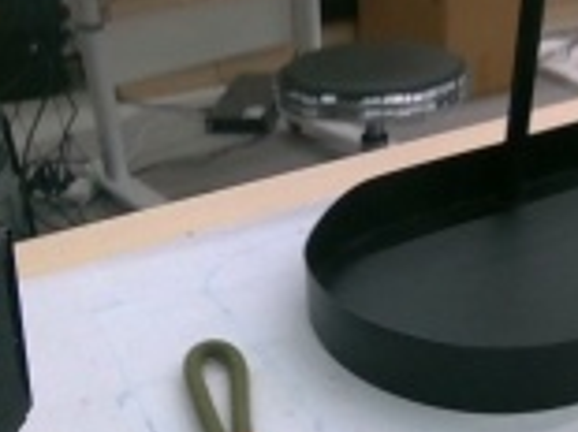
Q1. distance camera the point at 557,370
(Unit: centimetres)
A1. The point at 557,370 sits about 28cm away.

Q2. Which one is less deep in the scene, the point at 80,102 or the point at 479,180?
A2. The point at 479,180 is nearer the lens.

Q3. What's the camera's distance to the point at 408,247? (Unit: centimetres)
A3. Maybe 40cm.

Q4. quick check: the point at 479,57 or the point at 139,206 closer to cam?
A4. Pretty sure it's the point at 139,206.

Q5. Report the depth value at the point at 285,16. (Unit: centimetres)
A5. Its depth is about 212cm.

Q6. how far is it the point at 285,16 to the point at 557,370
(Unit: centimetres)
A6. Somewhere around 192cm.

